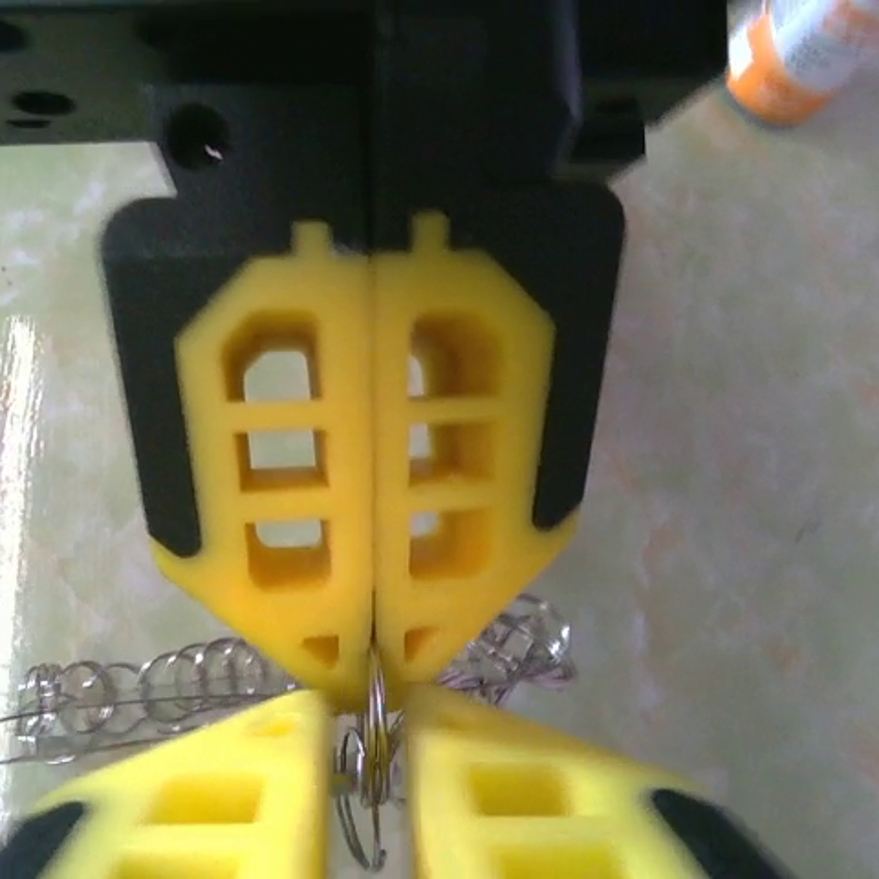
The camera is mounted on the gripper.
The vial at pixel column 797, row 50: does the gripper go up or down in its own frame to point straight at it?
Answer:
up
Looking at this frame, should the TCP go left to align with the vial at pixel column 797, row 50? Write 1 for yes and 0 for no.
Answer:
0
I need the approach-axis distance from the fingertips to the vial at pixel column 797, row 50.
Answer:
26.6 cm
